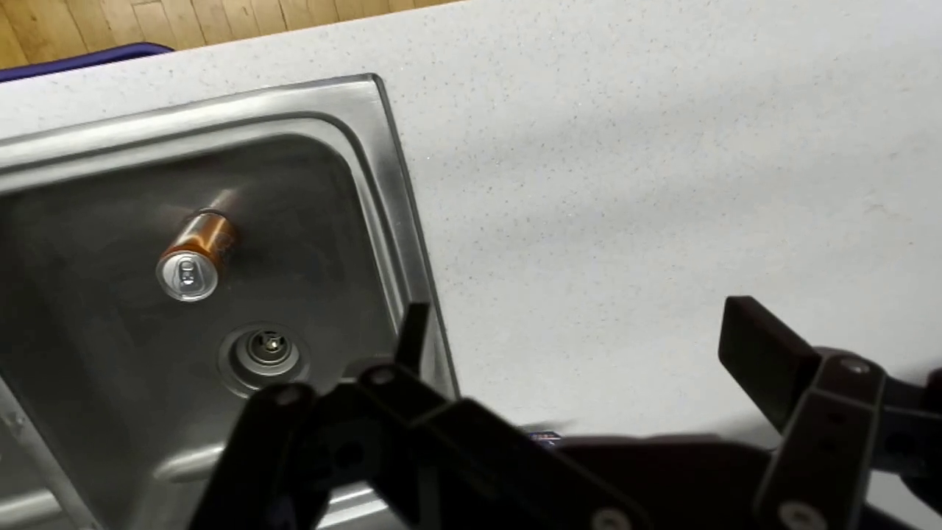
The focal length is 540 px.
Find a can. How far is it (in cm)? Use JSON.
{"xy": [204, 242], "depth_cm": 54.7}
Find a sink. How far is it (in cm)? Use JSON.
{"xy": [383, 184], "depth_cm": 49.7}
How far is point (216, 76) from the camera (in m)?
0.439
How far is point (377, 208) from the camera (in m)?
0.505
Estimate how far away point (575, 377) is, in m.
0.630
